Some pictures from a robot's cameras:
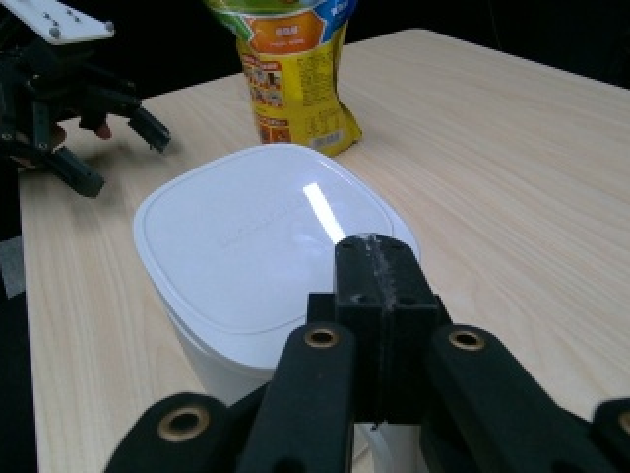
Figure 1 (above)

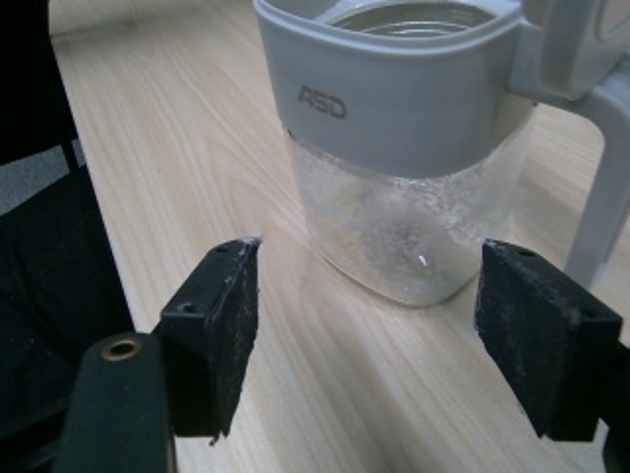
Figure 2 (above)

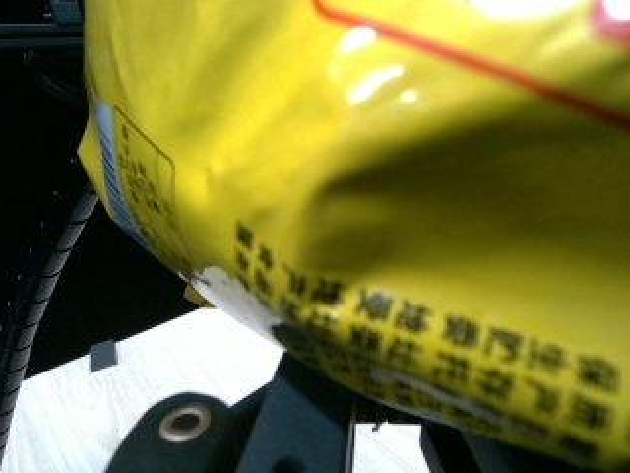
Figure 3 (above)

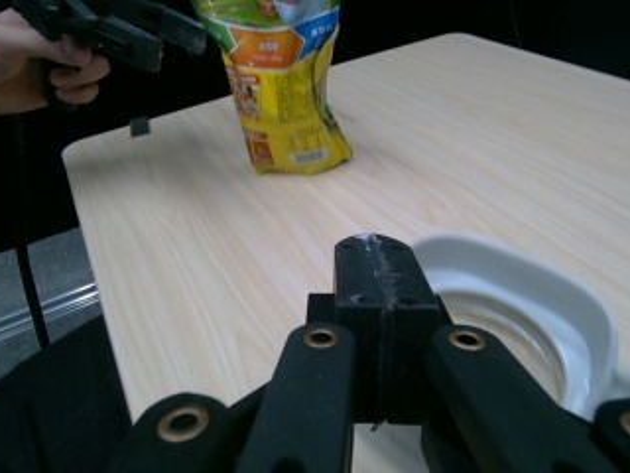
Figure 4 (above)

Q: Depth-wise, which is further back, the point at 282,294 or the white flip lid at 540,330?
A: point at 282,294
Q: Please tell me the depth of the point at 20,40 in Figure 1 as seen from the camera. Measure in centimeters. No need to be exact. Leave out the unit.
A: 34
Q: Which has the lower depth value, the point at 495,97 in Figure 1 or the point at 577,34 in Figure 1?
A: point at 495,97 in Figure 1
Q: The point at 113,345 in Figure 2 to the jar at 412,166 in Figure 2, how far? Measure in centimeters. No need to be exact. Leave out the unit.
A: 8
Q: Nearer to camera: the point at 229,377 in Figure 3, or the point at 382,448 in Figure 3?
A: point at 382,448 in Figure 3
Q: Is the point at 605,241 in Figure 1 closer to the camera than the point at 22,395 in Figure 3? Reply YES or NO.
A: YES
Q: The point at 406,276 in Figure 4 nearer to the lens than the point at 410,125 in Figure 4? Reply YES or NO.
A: YES
